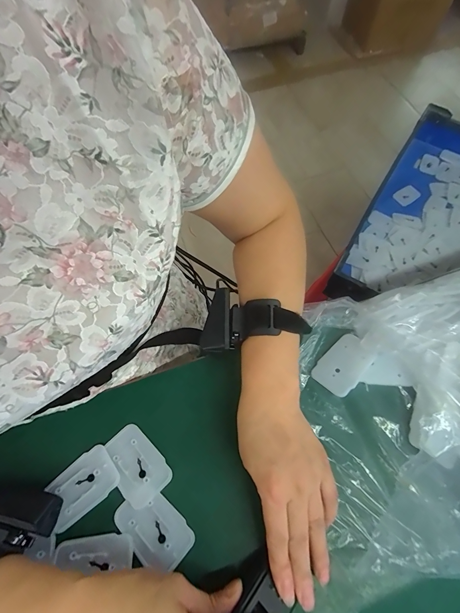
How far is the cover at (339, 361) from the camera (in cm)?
32.8
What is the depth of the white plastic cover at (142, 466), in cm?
29.2
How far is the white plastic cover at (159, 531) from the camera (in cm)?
27.0
